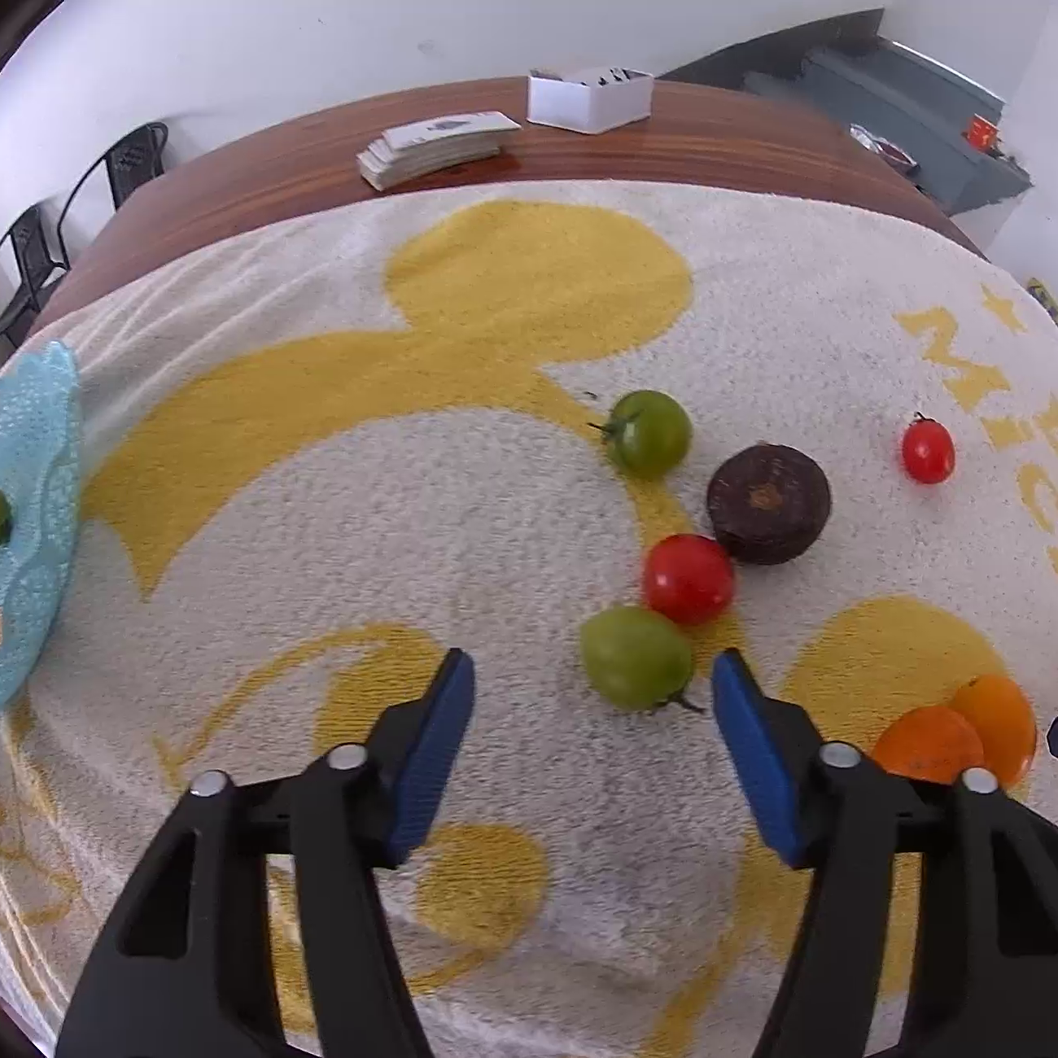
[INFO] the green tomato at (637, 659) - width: 2.8 centimeters
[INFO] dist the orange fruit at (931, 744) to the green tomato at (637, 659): 9.1 centimeters
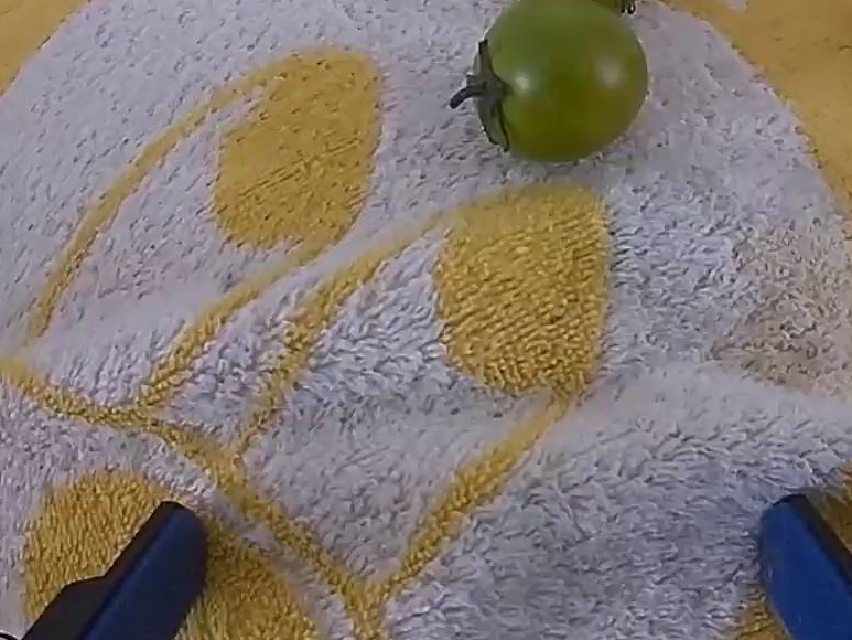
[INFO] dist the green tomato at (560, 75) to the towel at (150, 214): 9.2 centimeters
